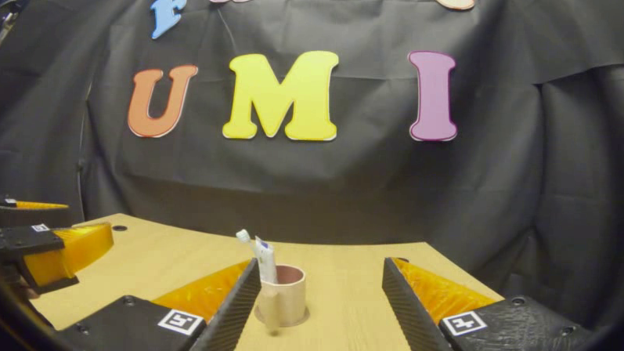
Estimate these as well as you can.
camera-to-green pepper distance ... can't see any green pepper
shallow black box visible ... N
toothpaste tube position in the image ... (265, 260)
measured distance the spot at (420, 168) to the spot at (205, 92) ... 775 mm
